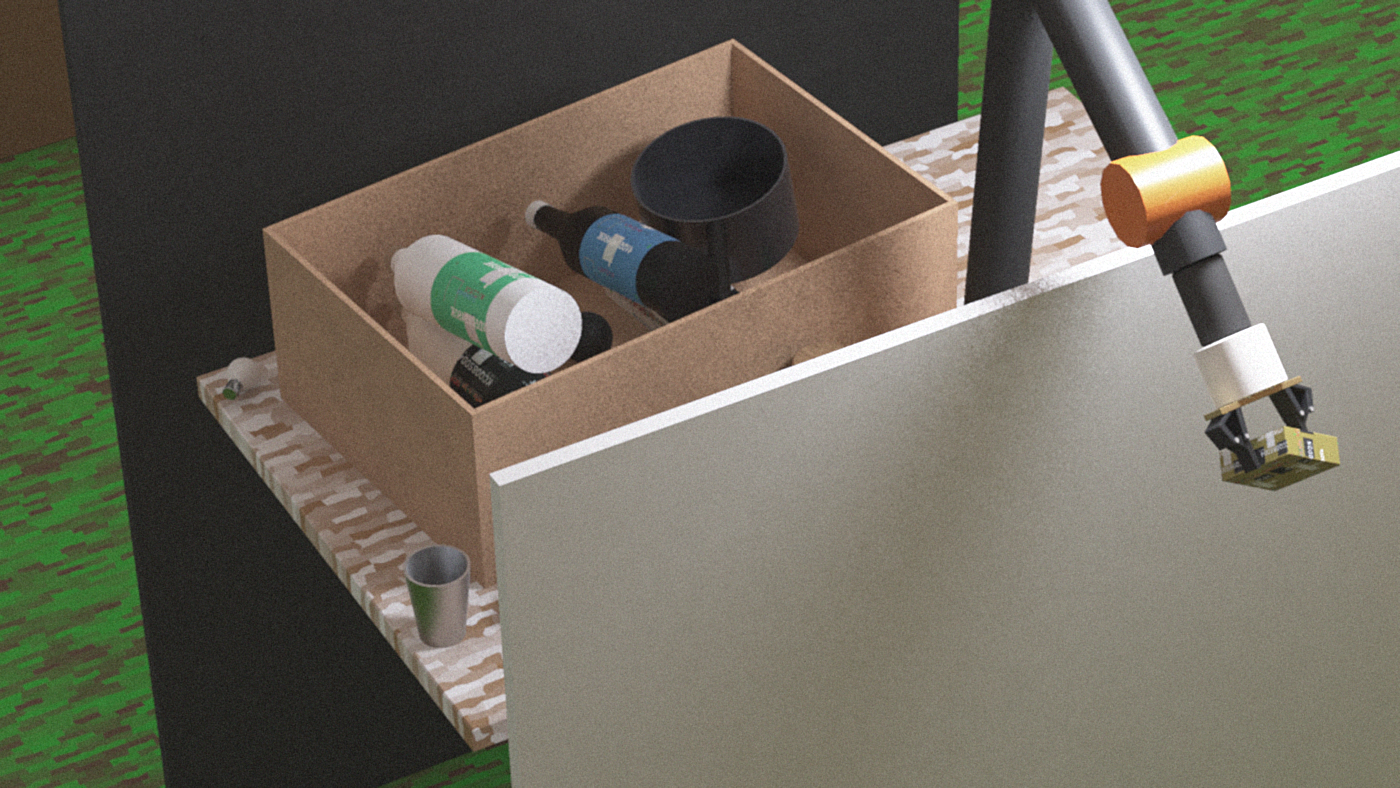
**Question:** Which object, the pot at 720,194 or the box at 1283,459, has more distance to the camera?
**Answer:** the pot

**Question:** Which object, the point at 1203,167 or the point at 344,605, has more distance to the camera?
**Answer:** the point at 344,605

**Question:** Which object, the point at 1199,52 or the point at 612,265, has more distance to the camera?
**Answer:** the point at 1199,52

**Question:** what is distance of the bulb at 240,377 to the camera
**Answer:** roughly 456 cm

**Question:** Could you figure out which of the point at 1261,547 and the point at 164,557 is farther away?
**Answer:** the point at 164,557

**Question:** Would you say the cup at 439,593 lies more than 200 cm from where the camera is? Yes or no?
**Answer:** yes

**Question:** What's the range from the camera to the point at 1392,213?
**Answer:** roughly 420 cm

